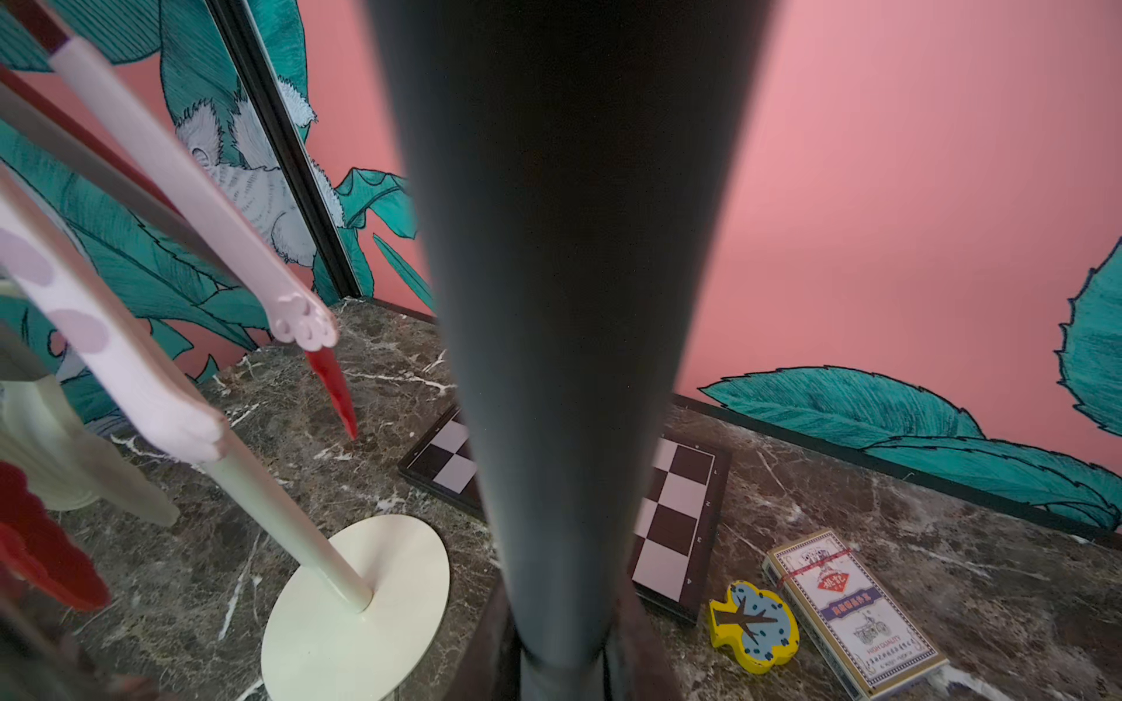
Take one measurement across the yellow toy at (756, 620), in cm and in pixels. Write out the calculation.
True size ≈ 4.9 cm
Edge pixels: (733, 653), (775, 594)
Apparent size = √((775 - 733)² + (653 - 594)²) = 72 px
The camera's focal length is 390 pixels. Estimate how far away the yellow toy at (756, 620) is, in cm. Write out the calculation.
Distance = focal length · true size / apparent size = 390 · 4.9 / 72 = 26.5 cm
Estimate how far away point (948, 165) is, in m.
0.271
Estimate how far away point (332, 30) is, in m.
0.476
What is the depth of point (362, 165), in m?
0.573
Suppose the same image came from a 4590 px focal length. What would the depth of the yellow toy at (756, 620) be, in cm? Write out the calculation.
Distance = focal length · true size / apparent size = 4590 · 4.9 / 72 = 312.4 cm
